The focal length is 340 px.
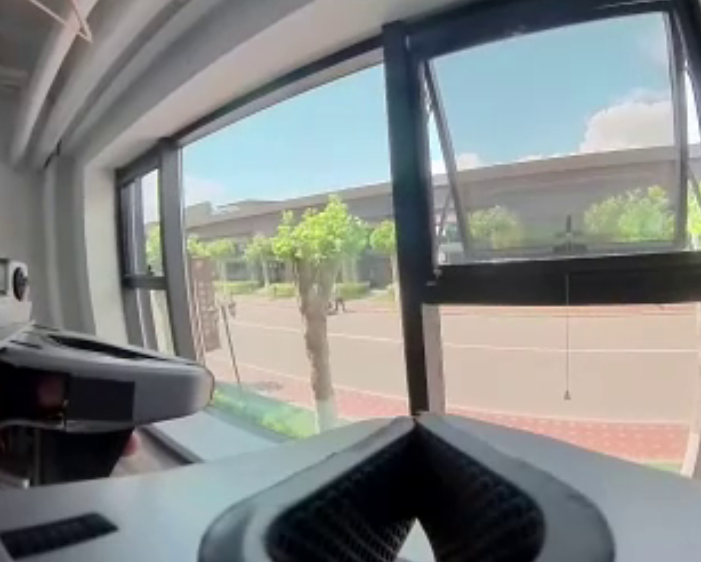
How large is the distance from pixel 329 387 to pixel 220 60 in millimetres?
1402

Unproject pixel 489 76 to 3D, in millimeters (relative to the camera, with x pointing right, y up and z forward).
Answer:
(429, 661, 930)

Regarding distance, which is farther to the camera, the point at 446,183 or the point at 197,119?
the point at 197,119

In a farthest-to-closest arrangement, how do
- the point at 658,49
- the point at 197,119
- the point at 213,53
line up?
the point at 197,119 > the point at 213,53 > the point at 658,49

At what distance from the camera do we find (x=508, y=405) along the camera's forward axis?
1.090 metres

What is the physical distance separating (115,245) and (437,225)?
264.0cm

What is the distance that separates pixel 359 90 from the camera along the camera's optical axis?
46.72 inches

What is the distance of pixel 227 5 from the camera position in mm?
1065

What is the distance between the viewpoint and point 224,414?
2.116 meters

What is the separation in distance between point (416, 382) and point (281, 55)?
1271 mm

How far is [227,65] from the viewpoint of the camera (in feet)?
3.865

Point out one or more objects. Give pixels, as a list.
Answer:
- window (562,273)

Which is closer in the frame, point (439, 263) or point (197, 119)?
point (439, 263)

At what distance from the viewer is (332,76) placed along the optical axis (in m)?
1.244

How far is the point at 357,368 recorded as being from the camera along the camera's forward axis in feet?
4.660

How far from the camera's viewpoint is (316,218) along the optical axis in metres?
1.411

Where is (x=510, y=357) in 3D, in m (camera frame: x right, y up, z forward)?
(0.519, -0.264, 1.052)

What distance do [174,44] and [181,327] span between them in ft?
5.190
